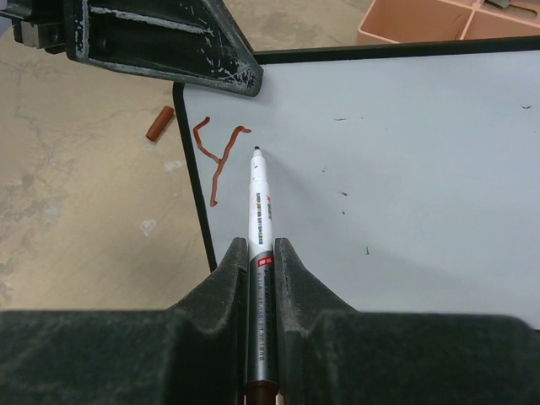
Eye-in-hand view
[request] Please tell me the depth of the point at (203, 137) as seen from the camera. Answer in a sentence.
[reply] Measured from the camera, the point at (203, 137) is 8.1 inches away.
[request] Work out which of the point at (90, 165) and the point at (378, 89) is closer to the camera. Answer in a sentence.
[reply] Looking at the point at (90, 165) and the point at (378, 89), the camera sits closer to the point at (378, 89).
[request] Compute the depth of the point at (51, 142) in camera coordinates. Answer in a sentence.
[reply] The camera is separated from the point at (51, 142) by 16.2 inches.
